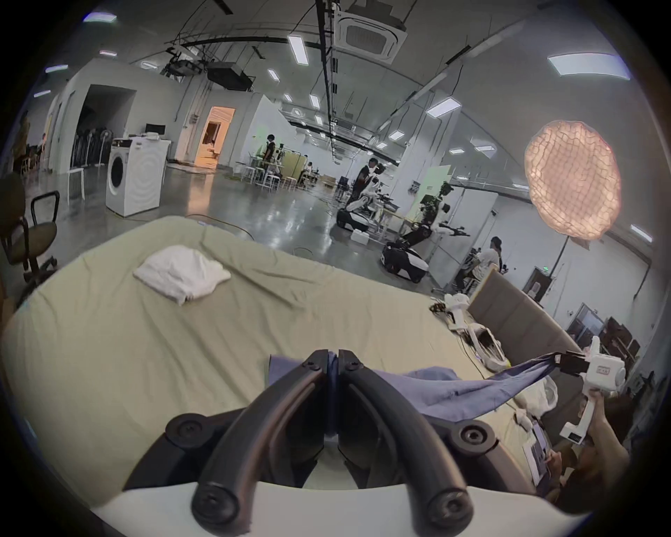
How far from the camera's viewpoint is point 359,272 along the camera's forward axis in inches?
93.14

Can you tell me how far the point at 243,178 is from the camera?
204.14 inches

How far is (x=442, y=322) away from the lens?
93.1 cm

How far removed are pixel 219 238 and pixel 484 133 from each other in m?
8.644

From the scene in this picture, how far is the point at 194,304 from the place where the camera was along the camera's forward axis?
17.36 inches

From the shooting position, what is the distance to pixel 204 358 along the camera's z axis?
334mm

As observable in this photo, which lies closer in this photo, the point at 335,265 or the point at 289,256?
the point at 289,256

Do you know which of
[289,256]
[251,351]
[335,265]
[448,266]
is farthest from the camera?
[448,266]

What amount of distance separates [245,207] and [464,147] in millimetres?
7638

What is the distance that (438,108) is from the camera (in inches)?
119.06

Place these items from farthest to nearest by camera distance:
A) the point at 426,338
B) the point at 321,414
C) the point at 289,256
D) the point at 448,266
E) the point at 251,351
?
the point at 448,266 > the point at 289,256 > the point at 426,338 > the point at 251,351 > the point at 321,414

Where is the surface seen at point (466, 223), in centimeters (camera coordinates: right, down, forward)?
(210.9, -74.7, 271.7)

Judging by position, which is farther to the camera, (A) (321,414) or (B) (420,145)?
(B) (420,145)

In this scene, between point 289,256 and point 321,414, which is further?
point 289,256

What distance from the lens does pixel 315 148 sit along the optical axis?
6295 millimetres

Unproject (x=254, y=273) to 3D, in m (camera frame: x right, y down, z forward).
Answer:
(-0.300, 0.015, 0.688)

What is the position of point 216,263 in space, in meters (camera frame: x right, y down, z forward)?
(-0.407, -0.020, 0.600)

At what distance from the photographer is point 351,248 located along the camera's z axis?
120.37 inches

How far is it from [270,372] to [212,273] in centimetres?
37.4

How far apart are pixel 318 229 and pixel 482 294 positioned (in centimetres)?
271.5

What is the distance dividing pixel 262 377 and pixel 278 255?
618 millimetres

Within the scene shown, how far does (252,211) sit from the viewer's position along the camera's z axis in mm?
2946

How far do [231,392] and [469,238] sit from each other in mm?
3238
